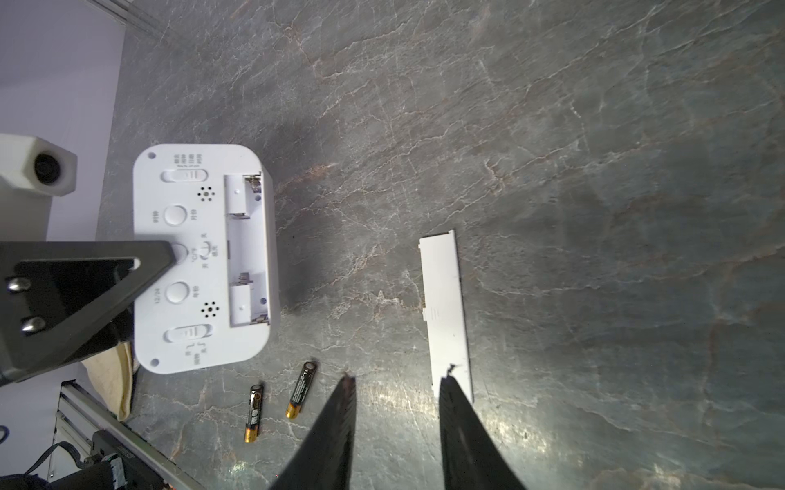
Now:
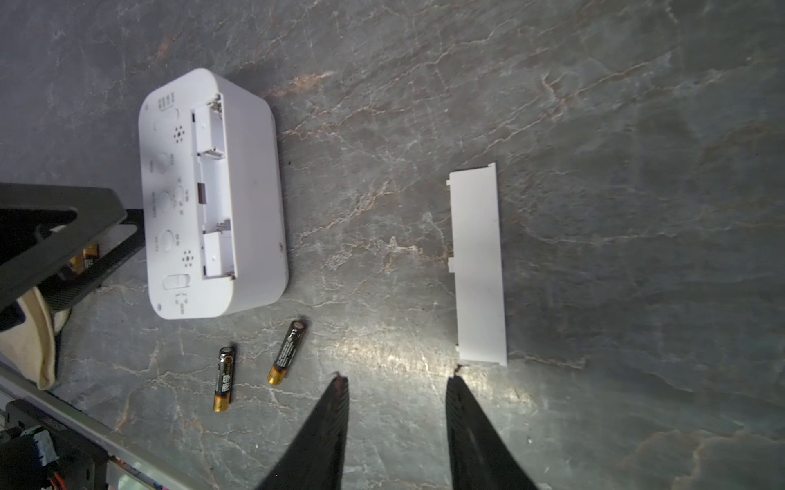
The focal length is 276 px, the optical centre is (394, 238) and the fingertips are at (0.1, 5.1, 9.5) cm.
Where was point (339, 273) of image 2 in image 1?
[341, 322]
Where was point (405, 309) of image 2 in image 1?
[391, 352]
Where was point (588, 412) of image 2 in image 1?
[544, 449]
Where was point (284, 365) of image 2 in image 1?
[298, 401]
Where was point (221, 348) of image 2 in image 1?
[252, 386]
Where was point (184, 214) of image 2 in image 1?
[209, 267]
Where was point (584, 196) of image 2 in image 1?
[523, 255]
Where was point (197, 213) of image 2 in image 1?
[227, 267]
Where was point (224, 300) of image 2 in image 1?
[259, 344]
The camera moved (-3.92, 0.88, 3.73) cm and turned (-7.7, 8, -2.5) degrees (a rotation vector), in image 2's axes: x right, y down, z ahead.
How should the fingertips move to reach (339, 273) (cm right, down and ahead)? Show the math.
Same point in image 1: (341, 322)
Lens distortion: small
Corrected for the turn = (341, 322) rotated by (7.7, -8, 2.5) degrees = (299, 282)
Disparity in x = 299 - 339 = -40 px
Pixels from centre = 299 - 394 = -95 px
Depth = (focal length * move right - pixels from centre * move ahead) / disparity = (276 * (-3.92) - (-95) * 3.73) / (-40) = (-1081.92 - (-354.35)) / (-40) = -727.57 / (-40) = 18.2 cm
Right of the camera = (x - centre x) * depth / focal length = (339 - 394) * 18.2 / 276 = -3.6 cm
Down from the camera = (y - centre y) * depth / focal length = (273 - 238) * 18.2 / 276 = 2.3 cm
Offset = (right, down, depth) - fingertips = (-3.6, 2.3, 18.2) - (0.1, 5.1, 9.5) = (-3.7, -2.8, 8.7) cm
Between the fingers? no
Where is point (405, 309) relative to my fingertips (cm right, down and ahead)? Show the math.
Same point in image 1: (391, 352)
Lens distortion: small
Corrected for the turn = (391, 352) rotated by (7.7, -8, 2.5) degrees = (349, 311)
Disparity in x = 349 - 405 = -56 px
Pixels from centre = 349 - 394 = -45 px
Depth = (focal length * move right - pixels from centre * move ahead) / disparity = (276 * (-3.92) - (-45) * 3.73) / (-56) = (-1081.92 - (-167.85)) / (-56) = -914.07 / (-56) = 16.3 cm
Right of the camera ≈ 0.7 cm
Down from the camera ≈ 3.9 cm
Offset = (right, down, depth) - fingertips = (0.7, 3.9, 16.3) - (0.1, 5.1, 9.5) = (0.6, -1.2, 6.8) cm
Between the fingers? no
